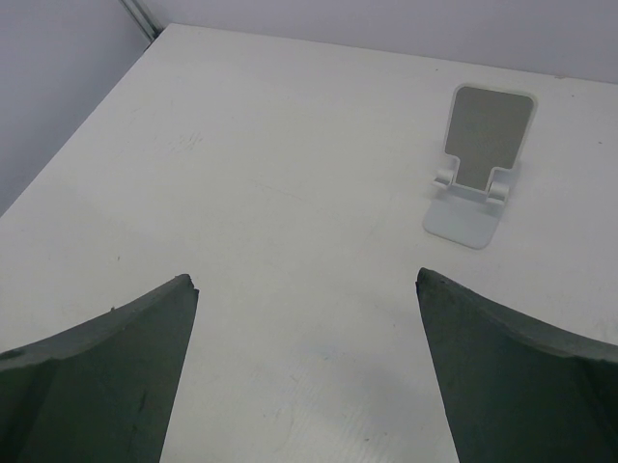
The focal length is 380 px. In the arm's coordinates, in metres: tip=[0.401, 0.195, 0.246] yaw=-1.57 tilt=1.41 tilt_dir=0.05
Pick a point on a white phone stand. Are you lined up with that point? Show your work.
White phone stand: pixel (490, 120)
Going straight down, the gripper lands at: (383, 375)
Offset right in the picture ≈ 0.120 m
Offset up in the picture ≈ 0.179 m
Picture right, in the arm's axes = (cos(yaw), sin(yaw)) = (cos(-1.57), sin(-1.57)) = (0.001, -1.000)
Picture up, in the arm's axes = (-sin(yaw), cos(yaw)) = (1.000, 0.001)
Move = offset right × picture right + offset up × picture up = 0.120 × (0.001, -1.000) + 0.179 × (1.000, 0.001) = (0.179, -0.120) m
Goal = tip + move = (0.401, 0.195) + (0.179, -0.120) = (0.580, 0.075) m
Distance to move = √(0.179² + (-0.120)²) = 0.216 m
Lined up (within 0.02 m)? 0.216 ≥ 0.02, so no
